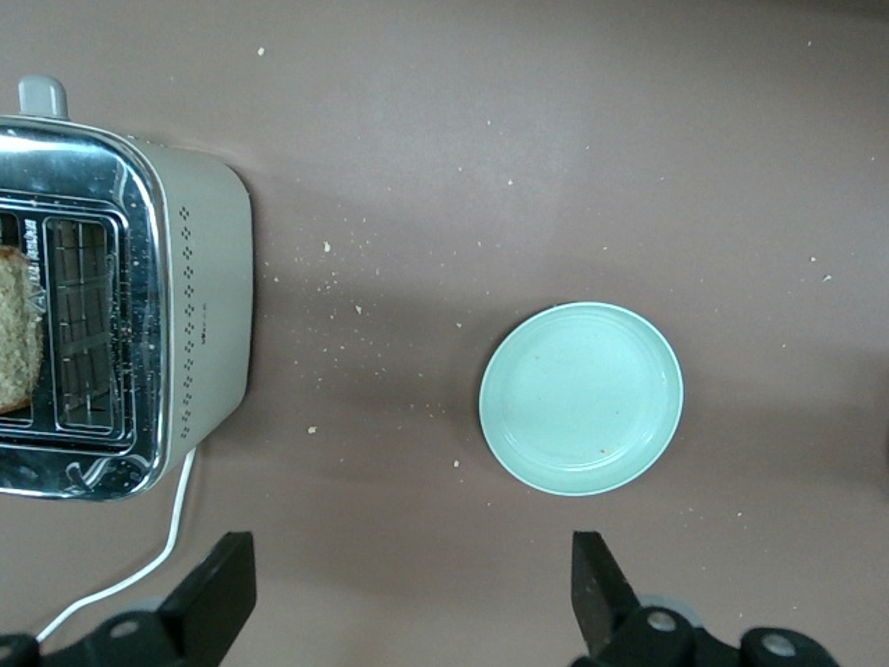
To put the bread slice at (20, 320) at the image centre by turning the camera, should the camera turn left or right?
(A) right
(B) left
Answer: B
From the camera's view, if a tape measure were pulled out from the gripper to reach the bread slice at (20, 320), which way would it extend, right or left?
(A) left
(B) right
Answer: A
